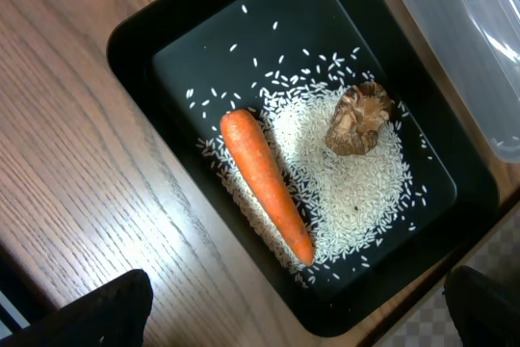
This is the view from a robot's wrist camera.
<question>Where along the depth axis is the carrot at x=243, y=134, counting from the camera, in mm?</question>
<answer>225mm.</answer>
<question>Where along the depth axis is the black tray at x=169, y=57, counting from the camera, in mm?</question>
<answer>245mm.</answer>
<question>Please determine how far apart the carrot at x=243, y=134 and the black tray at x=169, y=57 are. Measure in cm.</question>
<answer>9.1cm.</answer>
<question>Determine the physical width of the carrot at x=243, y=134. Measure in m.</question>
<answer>0.024m.</answer>
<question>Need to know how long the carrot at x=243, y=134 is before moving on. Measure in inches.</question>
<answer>5.2in.</answer>
